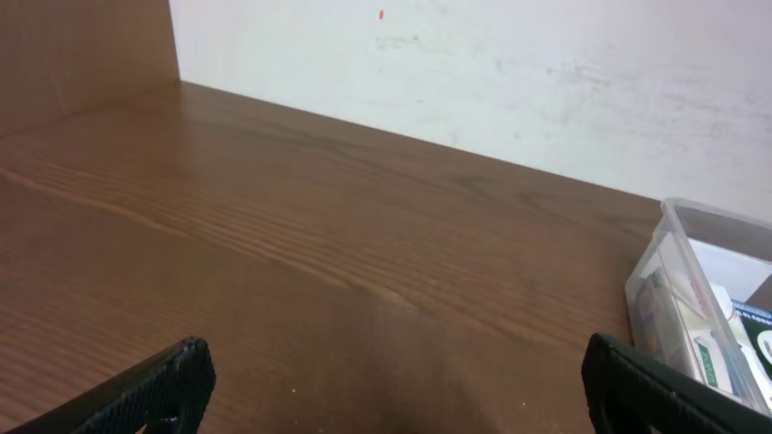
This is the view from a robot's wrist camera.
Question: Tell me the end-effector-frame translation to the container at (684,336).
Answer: Right: 204 millimeters; down: 119 millimeters; forward: 134 millimeters

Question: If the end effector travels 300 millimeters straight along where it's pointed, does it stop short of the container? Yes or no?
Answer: No

